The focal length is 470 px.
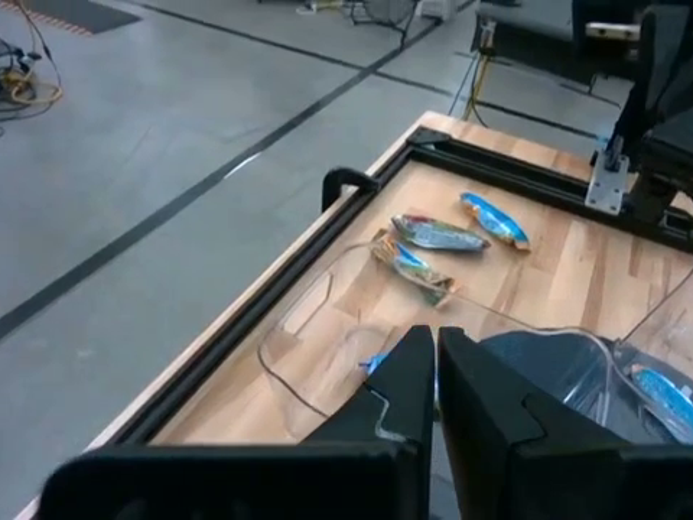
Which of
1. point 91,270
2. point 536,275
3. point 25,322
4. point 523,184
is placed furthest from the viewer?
point 91,270

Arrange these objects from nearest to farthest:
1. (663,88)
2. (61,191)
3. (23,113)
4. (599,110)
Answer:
1. (663,88)
2. (61,191)
3. (23,113)
4. (599,110)

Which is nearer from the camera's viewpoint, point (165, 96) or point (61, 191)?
point (61, 191)

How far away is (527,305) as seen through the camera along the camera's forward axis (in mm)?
536

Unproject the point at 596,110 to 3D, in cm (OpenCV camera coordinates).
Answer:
(161.4, -96.4, 286.5)

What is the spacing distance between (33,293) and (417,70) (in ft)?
8.517

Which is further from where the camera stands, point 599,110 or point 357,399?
point 599,110

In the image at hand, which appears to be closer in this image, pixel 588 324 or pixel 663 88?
pixel 663 88

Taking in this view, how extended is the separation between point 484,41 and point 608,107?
2.414 metres

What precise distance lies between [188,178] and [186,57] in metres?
1.395

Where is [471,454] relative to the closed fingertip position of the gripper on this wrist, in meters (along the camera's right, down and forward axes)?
(-0.001, 0.011, -0.034)

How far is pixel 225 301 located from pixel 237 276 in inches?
4.66

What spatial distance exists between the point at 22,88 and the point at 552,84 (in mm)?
3214

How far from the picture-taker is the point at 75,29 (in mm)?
3383

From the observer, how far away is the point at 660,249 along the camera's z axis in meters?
0.616

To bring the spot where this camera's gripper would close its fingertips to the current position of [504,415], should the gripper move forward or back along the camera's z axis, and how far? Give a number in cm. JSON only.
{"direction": "back", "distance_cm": 4.5}

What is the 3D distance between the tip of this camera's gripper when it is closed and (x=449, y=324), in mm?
420

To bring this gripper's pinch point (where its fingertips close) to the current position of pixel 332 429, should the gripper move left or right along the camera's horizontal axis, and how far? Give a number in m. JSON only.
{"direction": "left", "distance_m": 0.023}

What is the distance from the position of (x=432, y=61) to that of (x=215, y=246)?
230.2 centimetres

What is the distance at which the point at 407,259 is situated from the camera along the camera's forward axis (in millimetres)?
569

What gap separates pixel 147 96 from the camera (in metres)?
2.733

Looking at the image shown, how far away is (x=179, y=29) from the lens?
3488mm

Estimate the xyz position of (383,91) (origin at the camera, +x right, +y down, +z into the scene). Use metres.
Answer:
(0.235, -1.051, 2.924)

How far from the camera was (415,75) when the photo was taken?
3109 mm

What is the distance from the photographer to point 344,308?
0.528 meters

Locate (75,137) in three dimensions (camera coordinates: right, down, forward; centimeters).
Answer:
(-129.9, -58.8, 238.6)

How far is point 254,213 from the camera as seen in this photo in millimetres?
1998
